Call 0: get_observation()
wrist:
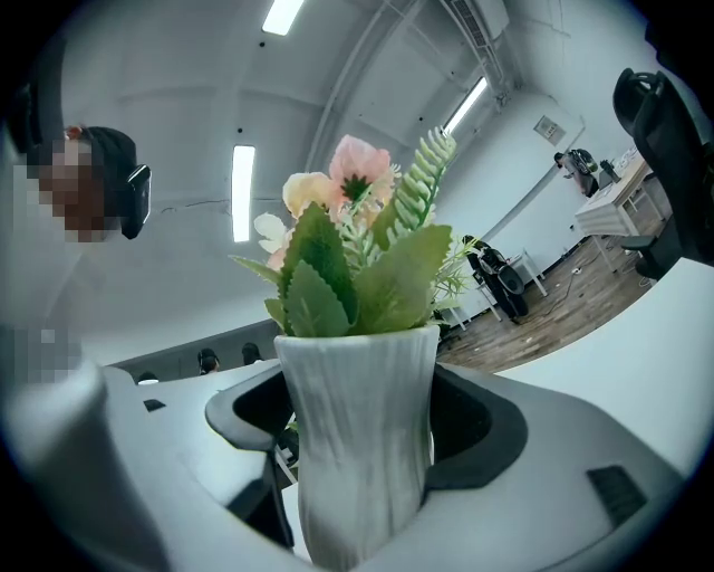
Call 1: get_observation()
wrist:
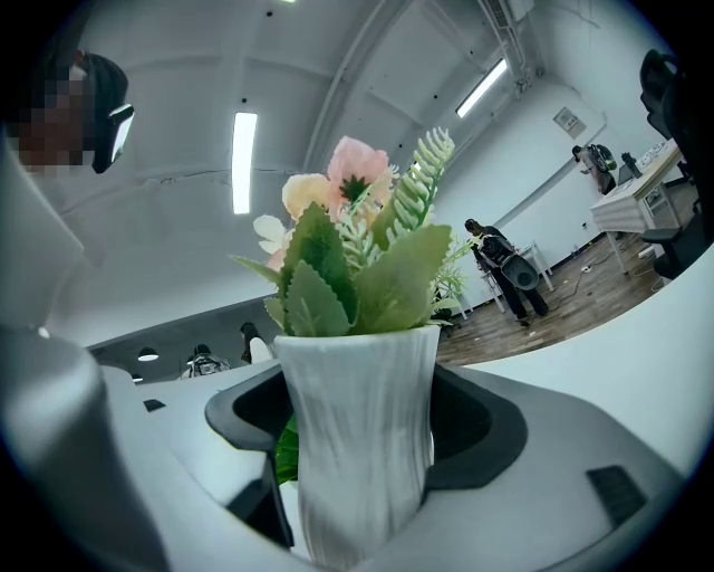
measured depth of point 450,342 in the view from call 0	333 cm.
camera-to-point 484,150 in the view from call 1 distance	254 cm.
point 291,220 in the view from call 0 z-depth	311 cm.
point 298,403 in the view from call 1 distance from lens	8 cm.
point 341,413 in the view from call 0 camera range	7 cm.
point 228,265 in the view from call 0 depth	297 cm.
